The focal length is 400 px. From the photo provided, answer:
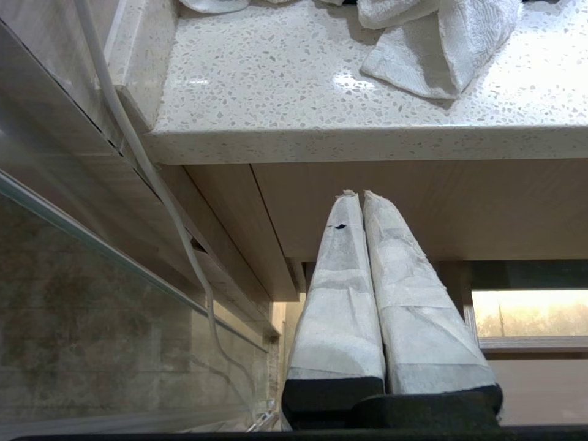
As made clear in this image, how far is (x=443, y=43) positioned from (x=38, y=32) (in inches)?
8.47

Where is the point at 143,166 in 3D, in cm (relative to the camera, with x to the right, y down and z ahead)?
(-9.9, -3.5, 26.9)

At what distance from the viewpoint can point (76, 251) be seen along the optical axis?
0.270 m

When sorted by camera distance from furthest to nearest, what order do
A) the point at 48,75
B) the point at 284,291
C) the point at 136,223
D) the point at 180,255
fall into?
the point at 284,291, the point at 180,255, the point at 136,223, the point at 48,75

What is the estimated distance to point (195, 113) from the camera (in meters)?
0.267

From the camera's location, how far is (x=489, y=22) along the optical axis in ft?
0.764

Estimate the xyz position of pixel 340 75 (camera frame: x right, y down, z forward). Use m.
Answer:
(0.032, -0.099, 0.272)

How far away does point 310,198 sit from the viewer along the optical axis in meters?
0.397

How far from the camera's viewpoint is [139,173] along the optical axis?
0.901ft

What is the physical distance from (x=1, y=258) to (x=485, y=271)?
2.697 feet

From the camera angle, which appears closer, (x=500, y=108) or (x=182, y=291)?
(x=500, y=108)

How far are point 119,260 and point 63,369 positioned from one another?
8.9cm

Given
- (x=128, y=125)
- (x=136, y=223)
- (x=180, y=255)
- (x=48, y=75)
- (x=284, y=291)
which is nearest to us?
(x=48, y=75)

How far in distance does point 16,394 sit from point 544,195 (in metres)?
0.443

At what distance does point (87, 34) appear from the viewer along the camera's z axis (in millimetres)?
218

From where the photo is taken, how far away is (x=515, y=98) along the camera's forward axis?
0.253 meters

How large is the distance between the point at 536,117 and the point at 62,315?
328 mm

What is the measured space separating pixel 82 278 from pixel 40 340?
5.0 cm

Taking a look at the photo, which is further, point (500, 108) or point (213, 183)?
point (213, 183)

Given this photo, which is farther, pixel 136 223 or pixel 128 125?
pixel 136 223

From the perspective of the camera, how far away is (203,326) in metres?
0.494

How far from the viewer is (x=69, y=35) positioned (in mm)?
210

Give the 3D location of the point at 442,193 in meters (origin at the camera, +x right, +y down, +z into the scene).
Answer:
(0.147, -0.026, 0.380)
